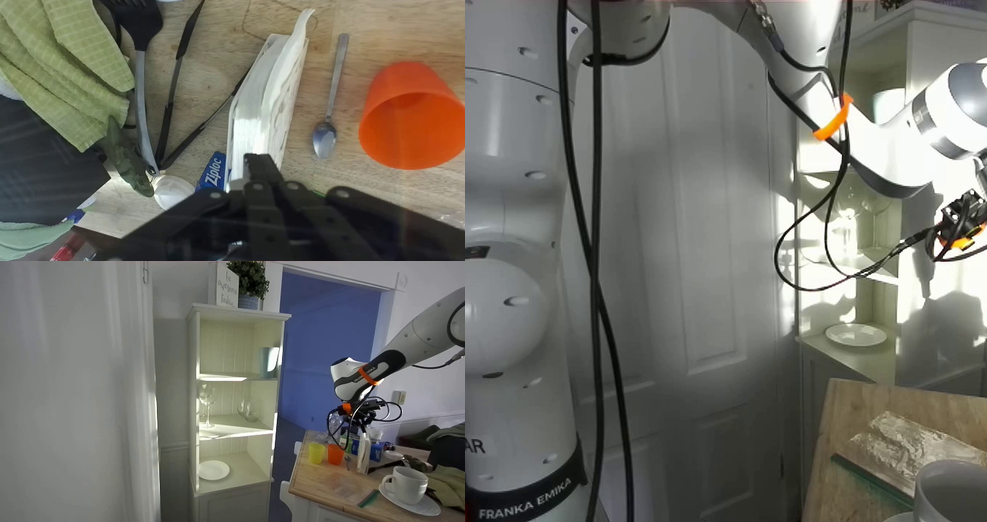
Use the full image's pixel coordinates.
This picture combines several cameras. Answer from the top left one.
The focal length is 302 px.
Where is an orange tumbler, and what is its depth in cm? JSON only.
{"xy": [408, 81], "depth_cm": 24.5}
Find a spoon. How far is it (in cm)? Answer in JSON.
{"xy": [324, 139], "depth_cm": 36.1}
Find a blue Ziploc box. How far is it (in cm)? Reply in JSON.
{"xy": [212, 170], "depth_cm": 42.6}
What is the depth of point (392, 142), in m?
0.286
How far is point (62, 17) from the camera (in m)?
0.364
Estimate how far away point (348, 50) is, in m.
0.308
